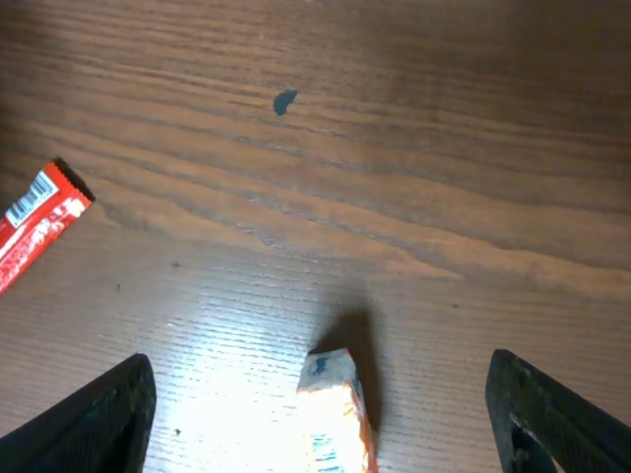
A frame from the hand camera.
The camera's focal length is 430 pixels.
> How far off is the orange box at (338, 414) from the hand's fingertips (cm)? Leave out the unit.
10.6
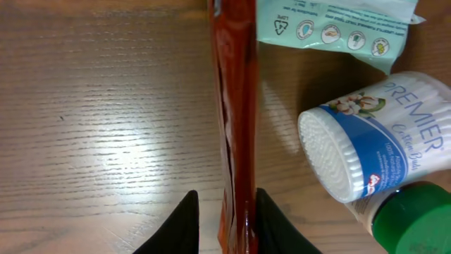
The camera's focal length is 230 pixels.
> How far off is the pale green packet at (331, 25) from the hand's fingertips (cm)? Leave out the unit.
13.8
